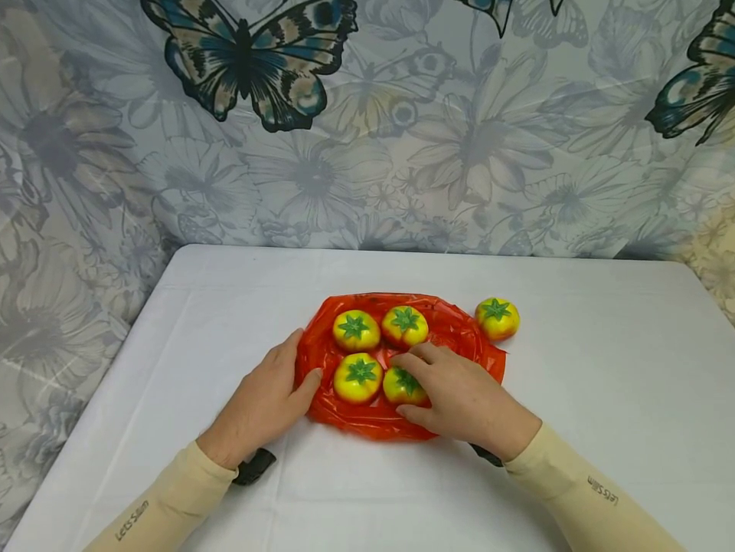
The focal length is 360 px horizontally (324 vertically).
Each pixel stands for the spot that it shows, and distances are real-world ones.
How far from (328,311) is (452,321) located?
0.190 metres

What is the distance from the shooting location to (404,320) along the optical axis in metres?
0.525

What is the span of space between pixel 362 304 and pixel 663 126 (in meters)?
0.508

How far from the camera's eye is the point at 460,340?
0.529 meters

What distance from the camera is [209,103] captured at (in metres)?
0.464

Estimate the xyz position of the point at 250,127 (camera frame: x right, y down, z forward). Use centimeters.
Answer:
(-15.3, -21.6, 48.4)

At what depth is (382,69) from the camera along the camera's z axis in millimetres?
454

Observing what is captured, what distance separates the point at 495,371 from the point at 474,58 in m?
0.447

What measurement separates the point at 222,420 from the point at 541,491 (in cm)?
32.6

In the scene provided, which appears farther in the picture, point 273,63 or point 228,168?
point 228,168

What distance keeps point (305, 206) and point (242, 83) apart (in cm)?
21.8

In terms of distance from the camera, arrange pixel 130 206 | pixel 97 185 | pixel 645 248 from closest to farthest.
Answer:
pixel 97 185 < pixel 130 206 < pixel 645 248

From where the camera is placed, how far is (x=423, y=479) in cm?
43.7

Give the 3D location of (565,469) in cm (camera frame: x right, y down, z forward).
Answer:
(18.3, 19.9, 31.8)

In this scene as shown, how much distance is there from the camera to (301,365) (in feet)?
1.631

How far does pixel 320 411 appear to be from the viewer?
0.457 meters

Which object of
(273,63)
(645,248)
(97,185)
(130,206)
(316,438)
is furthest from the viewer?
(645,248)

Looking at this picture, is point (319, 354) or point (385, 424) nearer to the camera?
point (385, 424)

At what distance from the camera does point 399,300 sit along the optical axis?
58.5 cm

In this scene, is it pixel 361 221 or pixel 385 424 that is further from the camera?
pixel 361 221

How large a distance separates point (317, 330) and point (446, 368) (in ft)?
0.649

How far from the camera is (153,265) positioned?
67.7 cm

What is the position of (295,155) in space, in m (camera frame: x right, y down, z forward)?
(-0.103, -0.194, 0.530)
